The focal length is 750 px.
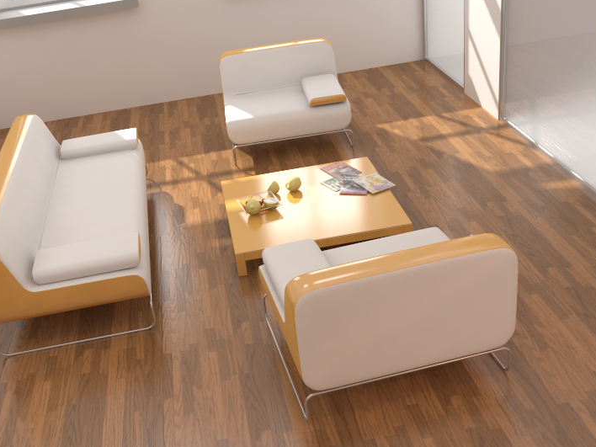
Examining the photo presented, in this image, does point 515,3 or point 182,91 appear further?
point 182,91

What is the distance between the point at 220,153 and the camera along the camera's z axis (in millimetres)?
5810

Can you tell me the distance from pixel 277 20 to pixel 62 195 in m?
3.24

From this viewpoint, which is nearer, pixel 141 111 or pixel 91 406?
pixel 91 406

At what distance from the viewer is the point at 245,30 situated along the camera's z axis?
22.8ft

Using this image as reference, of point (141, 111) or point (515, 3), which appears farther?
point (141, 111)

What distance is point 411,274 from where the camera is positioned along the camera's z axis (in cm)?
286

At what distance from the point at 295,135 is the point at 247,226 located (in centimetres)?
133

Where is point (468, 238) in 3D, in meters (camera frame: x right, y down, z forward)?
(0.67, 0.06, 2.98)

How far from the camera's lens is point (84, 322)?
12.8 feet

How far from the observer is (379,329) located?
2.93 metres

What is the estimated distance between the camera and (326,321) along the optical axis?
2.85 m

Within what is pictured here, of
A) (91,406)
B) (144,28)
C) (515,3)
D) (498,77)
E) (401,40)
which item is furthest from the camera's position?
(401,40)

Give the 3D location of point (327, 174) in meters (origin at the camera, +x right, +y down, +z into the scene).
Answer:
(0.19, -0.32, 4.88)

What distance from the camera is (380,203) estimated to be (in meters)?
4.45

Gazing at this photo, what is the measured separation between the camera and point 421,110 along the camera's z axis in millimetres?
6154

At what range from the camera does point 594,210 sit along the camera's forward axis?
442cm

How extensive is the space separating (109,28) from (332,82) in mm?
2353

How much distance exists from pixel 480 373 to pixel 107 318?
6.31 feet

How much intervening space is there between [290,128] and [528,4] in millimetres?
1779

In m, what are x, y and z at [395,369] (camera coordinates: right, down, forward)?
(0.39, 0.59, 3.05)

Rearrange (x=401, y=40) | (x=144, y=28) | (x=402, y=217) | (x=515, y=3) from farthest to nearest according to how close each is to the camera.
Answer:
(x=401, y=40) > (x=144, y=28) > (x=515, y=3) > (x=402, y=217)

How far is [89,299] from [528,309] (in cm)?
213
